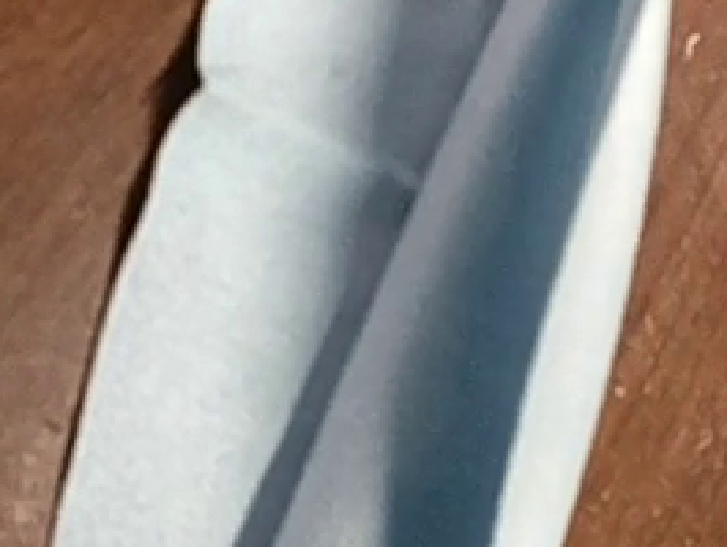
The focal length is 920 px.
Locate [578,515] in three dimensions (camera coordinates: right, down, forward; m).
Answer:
(0.029, 0.033, 0.121)

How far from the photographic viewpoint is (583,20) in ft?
0.316

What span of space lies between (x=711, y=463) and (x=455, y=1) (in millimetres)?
88

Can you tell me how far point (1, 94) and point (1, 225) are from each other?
1.1 centimetres

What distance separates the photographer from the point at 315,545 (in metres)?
0.087

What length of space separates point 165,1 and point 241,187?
0.019 m

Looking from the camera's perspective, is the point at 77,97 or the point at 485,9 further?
the point at 485,9

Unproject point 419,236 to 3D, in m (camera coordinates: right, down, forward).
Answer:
(0.006, -0.004, 0.095)

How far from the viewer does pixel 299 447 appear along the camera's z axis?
0.092 m

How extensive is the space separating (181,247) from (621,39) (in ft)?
0.168

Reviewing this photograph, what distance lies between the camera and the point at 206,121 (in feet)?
0.282

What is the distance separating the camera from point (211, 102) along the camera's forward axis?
0.284 ft

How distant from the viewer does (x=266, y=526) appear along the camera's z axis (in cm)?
8.9

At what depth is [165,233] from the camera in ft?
0.273

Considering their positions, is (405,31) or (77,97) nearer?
(77,97)

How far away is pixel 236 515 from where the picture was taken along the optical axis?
0.087 m

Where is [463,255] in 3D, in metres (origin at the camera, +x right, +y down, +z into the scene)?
(0.010, -0.002, 0.093)

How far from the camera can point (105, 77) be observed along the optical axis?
80 mm

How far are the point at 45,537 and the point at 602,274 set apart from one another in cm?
6.2

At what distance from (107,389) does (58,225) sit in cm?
1.5
